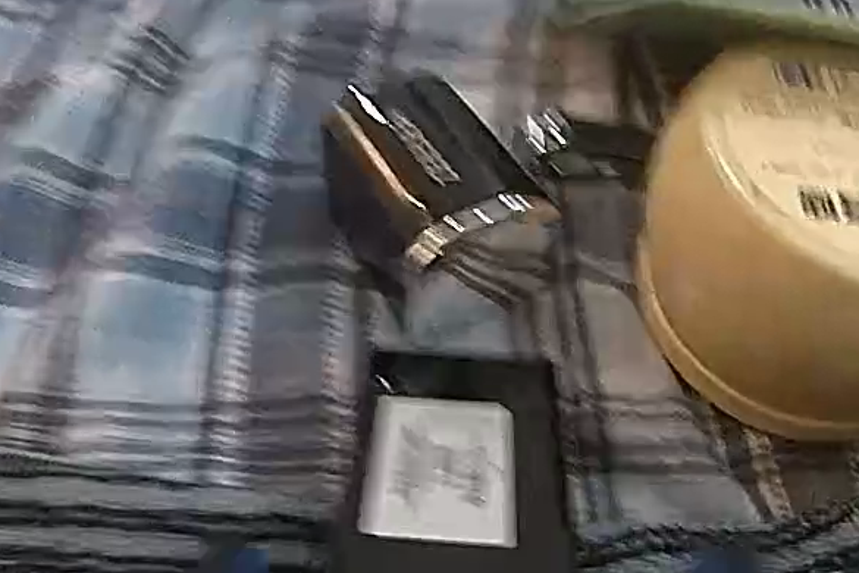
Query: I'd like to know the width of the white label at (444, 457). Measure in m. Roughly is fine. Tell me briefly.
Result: roughly 0.02 metres
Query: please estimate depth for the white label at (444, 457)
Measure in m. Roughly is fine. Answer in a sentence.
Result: It's roughly 0.12 metres from the lens.
